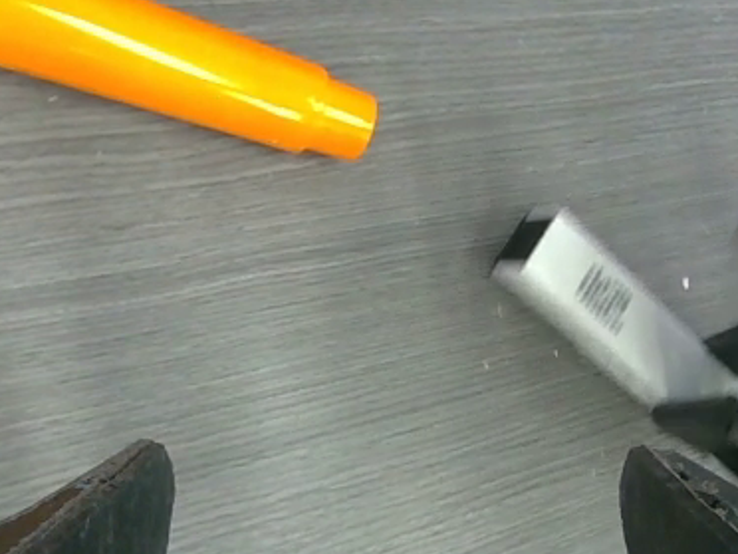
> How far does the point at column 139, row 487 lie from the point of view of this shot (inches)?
5.0 in
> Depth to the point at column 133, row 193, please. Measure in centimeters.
29.8 cm
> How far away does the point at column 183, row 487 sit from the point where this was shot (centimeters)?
29.1 cm
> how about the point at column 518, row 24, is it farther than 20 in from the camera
no
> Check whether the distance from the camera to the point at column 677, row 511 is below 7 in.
yes
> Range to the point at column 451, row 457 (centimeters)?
33.3 cm
